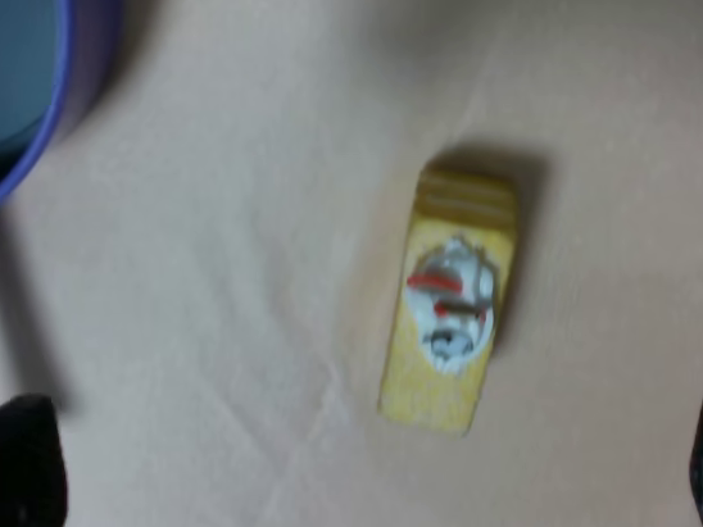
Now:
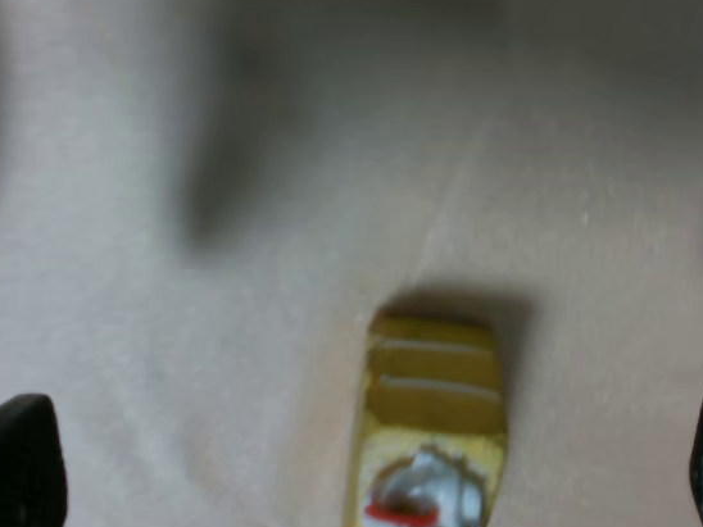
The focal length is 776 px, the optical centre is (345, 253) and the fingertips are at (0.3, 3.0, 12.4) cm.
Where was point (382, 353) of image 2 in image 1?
[428, 185]
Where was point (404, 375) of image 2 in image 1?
[444, 197]
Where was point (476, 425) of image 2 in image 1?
[494, 223]
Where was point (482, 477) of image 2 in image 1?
[496, 268]
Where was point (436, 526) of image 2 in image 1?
[459, 296]
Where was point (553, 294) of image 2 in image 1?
[563, 155]
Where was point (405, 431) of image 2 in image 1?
[441, 222]
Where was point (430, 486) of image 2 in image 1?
[456, 263]
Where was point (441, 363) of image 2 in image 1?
[472, 194]
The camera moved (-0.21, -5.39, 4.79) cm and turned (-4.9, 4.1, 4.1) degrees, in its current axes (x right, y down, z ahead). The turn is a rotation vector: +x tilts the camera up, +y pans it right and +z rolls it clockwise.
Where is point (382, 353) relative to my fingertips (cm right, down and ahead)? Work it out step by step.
Same point in image 1: (428, 185)
Lens distortion: small
Without the rotation = (428, 185) rotated by (4.9, -4.1, -4.1) degrees = (365, 114)
Shift in y = 114 - 353 = -239 px
Pixels from centre = 114 - 253 = -139 px
Depth = (focal length × move down - pixels from centre × move ahead) / shift = (776 × (-5.39) - (-139) × 4.79) / (-239) = (-4182.64 - (-665.81)) / (-239) = -3516.83 / (-239) = 14.7 cm
Right of the camera = (x - centre x) × depth / focal length = (382 - 345) × 14.7 / 776 = 0.7 cm
Down from the camera = (y - centre y) × depth / focal length = (353 - 253) × 14.7 / 776 = 1.9 cm
From the fingertips = (right, down, depth) - fingertips = (0.7, 1.9, 14.7) - (0.3, 3.0, 12.4) = (0.4, -1.1, 2.3) cm
Would closing now pinch that exact spot? no
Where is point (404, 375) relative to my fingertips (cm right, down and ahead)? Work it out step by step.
Same point in image 1: (444, 197)
Lens distortion: small
Without the rotation = (444, 197) rotated by (4.9, -4.1, -4.1) degrees = (382, 125)
Shift in y = 125 - 375 = -250 px
Pixels from centre = 125 - 253 = -128 px
Depth = (focal length × move down - pixels from centre × move ahead) / shift = (776 × (-5.39) - (-128) × 4.79) / (-250) = (-4182.64 - (-613.12)) / (-250) = -3569.52 / (-250) = 14.3 cm
Right of the camera = (x - centre x) × depth / focal length = (404 - 345) × 14.3 / 776 = 1.1 cm
Down from the camera = (y - centre y) × depth / focal length = (375 - 253) × 14.3 / 776 = 2.2 cm
From the fingertips = (right, down, depth) - fingertips = (1.1, 2.2, 14.3) - (0.3, 3.0, 12.4) = (0.8, -0.8, 1.9) cm
Would closing now pinch that exact spot? no
